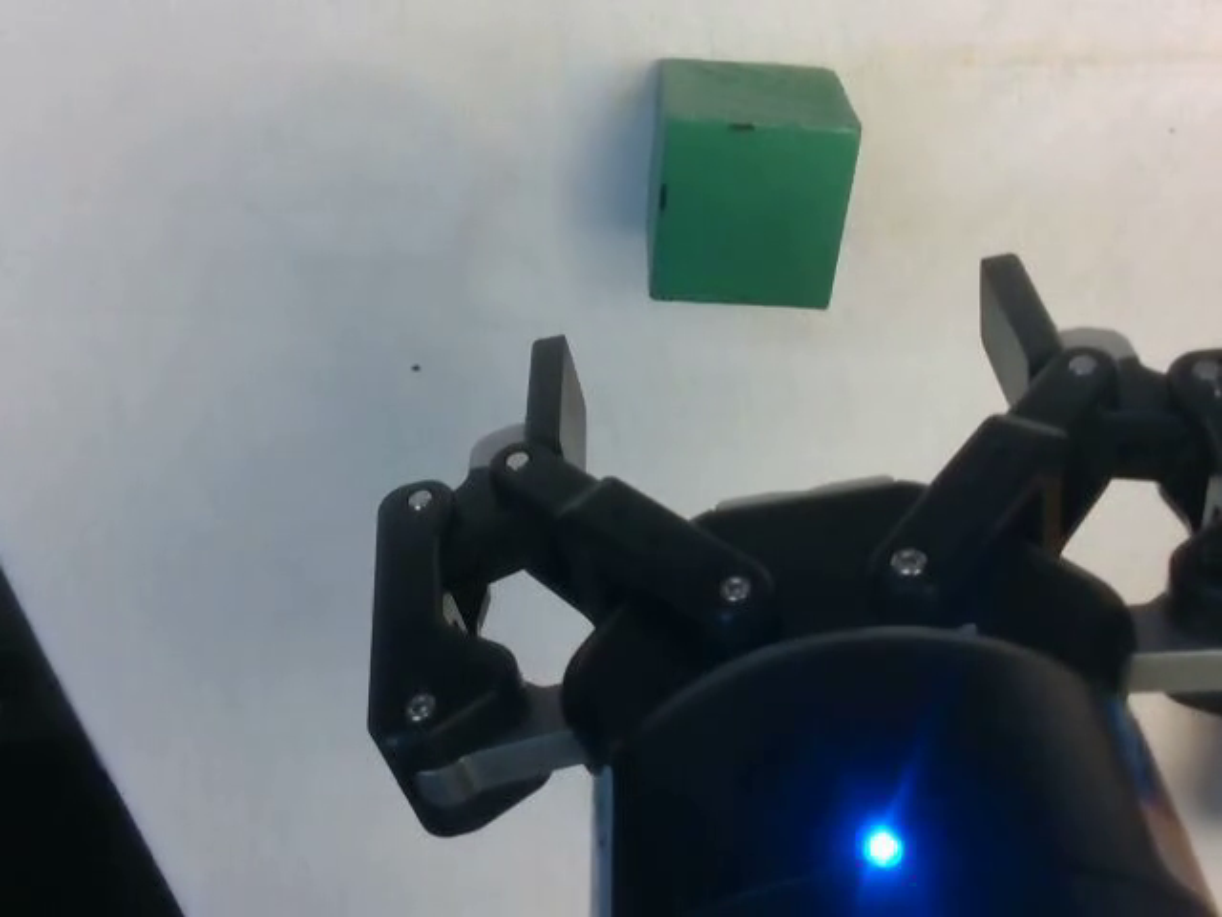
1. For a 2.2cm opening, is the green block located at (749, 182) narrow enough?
no
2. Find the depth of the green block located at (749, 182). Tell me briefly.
Close to 29.0cm.
